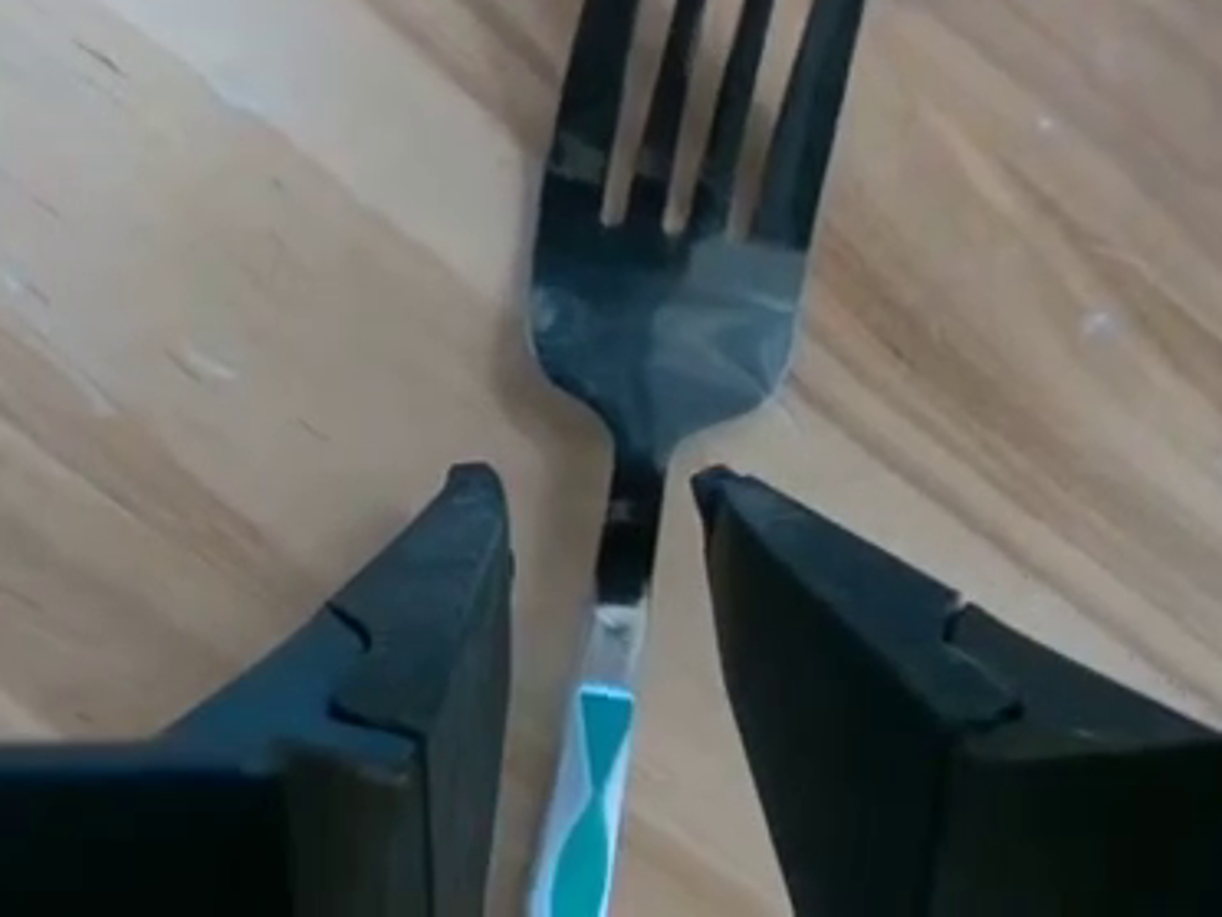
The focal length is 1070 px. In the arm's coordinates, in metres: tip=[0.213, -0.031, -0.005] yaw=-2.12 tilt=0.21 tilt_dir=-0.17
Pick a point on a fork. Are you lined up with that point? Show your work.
Fork: at (684, 228)
Where the gripper would land: (620, 507)
Offset right in the image ≈ 0.006 m
Offset up in the image ≈ 0.028 m
Image right, in the arm's axes = (cos(yaw), sin(yaw)) = (cos(-2.12), sin(-2.12)) = (-0.522, -0.853)
Image up, in the arm's axes = (-sin(yaw), cos(yaw)) = (0.853, -0.522)
Move = offset right · image right + offset up · image up = 0.006 · (-0.522, -0.853) + 0.028 · (0.853, -0.522) = (0.021, -0.020) m
New position = tip + move = (0.213, -0.031) + (0.021, -0.020) = (0.234, -0.051) m
Distance to move = √(0.021² + (-0.020)²) = 0.029 m
Lined up (within 0.02 m)? 0.029 ≥ 0.02, so no
